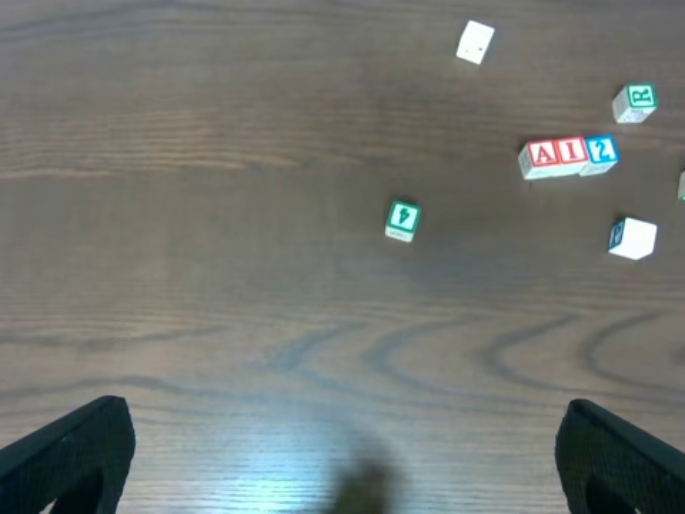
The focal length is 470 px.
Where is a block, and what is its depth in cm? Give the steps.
Pixel: (632, 234)
Edge pixels: (627, 258), (637, 220)
Apparent size = √((637 - 627)² + (258 - 220)²) = 39 px
Actual size ≈ 3.8 cm
Depth = focal length · actual size / apparent size = 470 · 3.8 / 39 = 45.8 cm
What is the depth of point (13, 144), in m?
0.556
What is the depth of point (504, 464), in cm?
43.5
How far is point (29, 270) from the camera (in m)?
0.512
